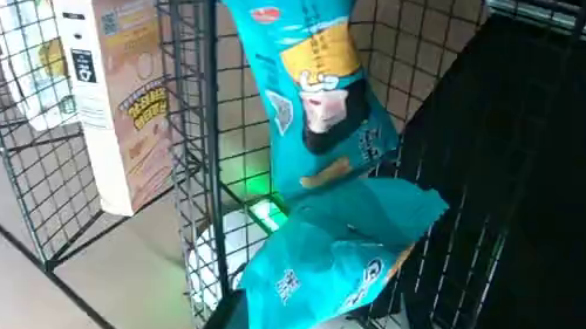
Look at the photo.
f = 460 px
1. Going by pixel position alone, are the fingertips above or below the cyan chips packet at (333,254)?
below
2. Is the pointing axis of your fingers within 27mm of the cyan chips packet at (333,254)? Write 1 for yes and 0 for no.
1
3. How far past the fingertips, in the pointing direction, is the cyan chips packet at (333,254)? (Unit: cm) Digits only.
0.8
